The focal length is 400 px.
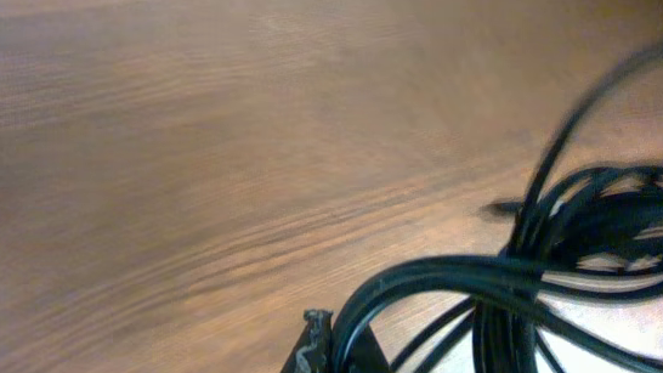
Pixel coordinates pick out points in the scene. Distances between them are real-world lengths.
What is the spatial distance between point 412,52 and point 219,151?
0.223 m

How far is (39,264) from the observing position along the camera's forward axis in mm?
264

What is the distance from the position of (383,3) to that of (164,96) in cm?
24.9

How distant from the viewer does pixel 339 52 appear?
38.6cm

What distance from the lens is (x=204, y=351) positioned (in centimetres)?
26.5

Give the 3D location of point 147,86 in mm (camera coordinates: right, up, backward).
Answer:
(-151, 82, -329)

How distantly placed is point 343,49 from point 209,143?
16.3 cm

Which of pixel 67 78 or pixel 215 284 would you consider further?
pixel 67 78

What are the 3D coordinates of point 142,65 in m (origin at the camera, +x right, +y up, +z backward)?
(-0.158, 0.101, -0.336)

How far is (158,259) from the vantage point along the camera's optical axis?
0.281m

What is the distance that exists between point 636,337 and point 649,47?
392 mm

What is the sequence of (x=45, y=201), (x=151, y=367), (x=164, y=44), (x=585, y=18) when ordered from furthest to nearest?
(x=585, y=18) → (x=164, y=44) → (x=45, y=201) → (x=151, y=367)

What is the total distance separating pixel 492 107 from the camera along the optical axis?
0.403m

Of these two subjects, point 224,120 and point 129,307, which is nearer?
point 129,307

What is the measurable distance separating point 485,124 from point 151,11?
33.1cm

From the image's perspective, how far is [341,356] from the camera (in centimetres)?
7.1

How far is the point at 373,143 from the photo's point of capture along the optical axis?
0.355 m

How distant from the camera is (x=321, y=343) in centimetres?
7.5

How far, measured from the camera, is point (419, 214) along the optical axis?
0.338 m

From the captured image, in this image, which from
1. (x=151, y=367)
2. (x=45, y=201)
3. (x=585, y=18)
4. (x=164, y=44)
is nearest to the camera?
(x=151, y=367)

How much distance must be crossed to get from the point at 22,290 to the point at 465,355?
31.2 centimetres

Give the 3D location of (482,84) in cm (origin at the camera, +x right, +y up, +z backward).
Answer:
(16.1, 10.8, -41.3)
